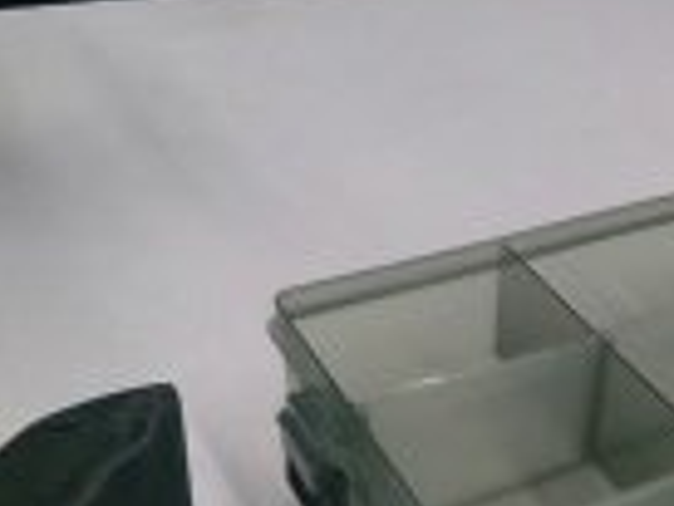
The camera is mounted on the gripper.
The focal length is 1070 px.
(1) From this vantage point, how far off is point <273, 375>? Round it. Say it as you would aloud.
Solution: thirty-one centimetres
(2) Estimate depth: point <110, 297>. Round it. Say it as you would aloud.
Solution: thirty-four centimetres
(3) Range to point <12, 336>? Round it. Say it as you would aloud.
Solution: thirty-three centimetres
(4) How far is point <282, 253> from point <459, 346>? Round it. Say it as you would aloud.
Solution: nine centimetres
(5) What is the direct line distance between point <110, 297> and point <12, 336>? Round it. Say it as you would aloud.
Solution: three centimetres
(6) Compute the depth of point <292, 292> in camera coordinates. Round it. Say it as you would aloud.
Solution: twenty-seven centimetres
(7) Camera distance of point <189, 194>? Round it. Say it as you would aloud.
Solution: forty centimetres
